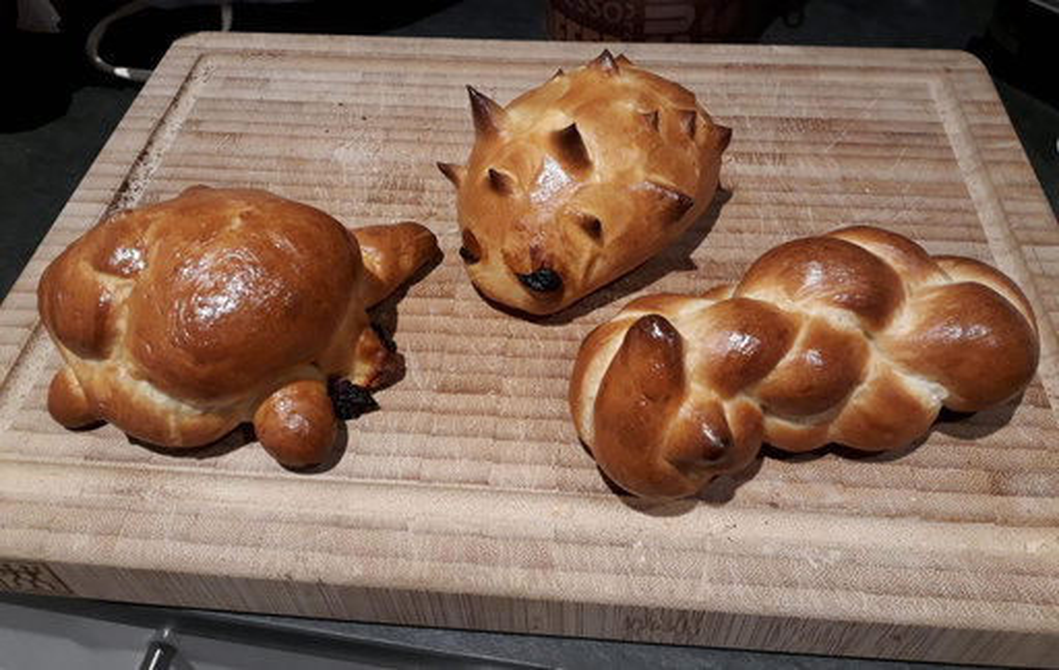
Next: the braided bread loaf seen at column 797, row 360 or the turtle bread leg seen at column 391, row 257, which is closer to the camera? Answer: The braided bread loaf
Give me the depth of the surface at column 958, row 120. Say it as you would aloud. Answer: Fifty-one centimetres
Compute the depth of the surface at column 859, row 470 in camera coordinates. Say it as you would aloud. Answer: Thirty-nine centimetres
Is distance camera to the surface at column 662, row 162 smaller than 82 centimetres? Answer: Yes
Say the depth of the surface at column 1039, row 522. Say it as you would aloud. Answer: Thirty-eight centimetres
